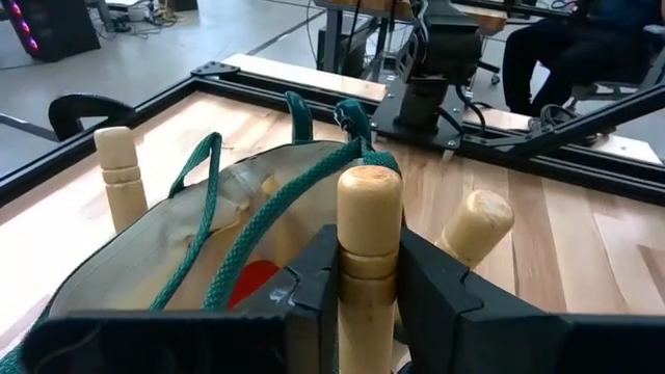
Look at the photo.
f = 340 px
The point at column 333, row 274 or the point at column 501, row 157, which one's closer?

The point at column 333, row 274.

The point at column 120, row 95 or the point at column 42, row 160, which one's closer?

The point at column 42, row 160.

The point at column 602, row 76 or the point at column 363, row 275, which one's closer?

The point at column 363, row 275.

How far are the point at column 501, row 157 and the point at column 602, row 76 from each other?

201.8 cm.

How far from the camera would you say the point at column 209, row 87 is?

55.4 cm.

